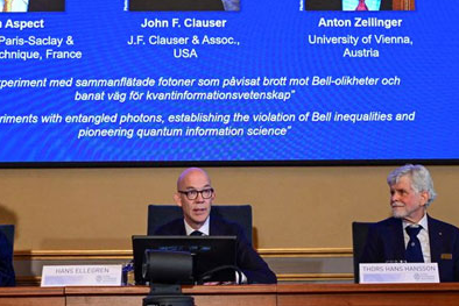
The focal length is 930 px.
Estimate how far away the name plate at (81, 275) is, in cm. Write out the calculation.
Endpoints: (40, 276), (122, 275)
True size: about 30.4 cm
Size in the image = sqrt((122 - 40)^2 + (276 - 275)^2) = 82 px
Distance from the camera = focal length * true size / size in the image = 930 * 30.4 / 82 = 344.8 cm
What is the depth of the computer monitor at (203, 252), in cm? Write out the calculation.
Endpoints: (132, 260), (237, 260)
True size: about 38.5 cm
Size in the image = 237 - 132 = 105 px
Distance from the camera = focal length * true size / size in the image = 930 * 38.5 / 105 = 341.0 cm
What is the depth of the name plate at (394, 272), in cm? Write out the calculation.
Endpoints: (358, 273), (439, 273)
True size: about 30.1 cm
Size in the image = 439 - 358 = 81 px
Distance from the camera = focal length * true size / size in the image = 930 * 30.1 / 81 = 345.6 cm
